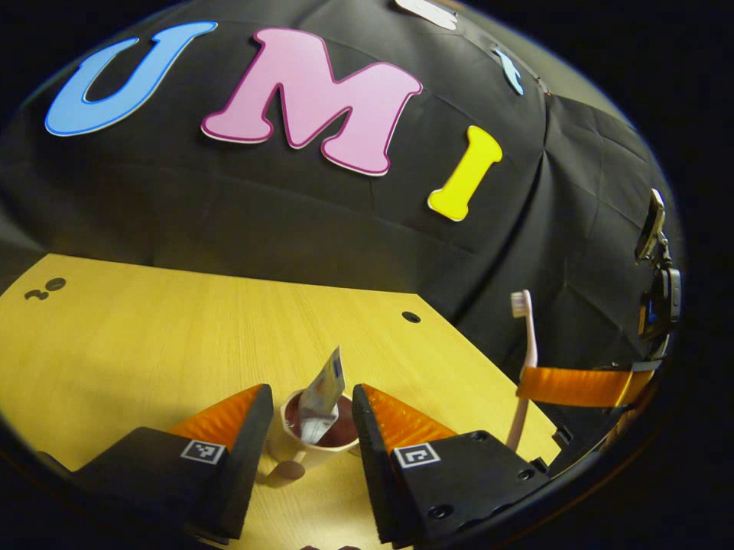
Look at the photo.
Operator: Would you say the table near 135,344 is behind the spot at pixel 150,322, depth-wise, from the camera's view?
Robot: no
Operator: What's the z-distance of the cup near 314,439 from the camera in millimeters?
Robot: 150
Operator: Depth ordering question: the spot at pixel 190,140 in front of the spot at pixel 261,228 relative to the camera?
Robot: yes
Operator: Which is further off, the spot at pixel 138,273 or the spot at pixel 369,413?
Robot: spot at pixel 138,273
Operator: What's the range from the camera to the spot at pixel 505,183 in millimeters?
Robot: 631
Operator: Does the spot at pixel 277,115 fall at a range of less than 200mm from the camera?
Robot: no
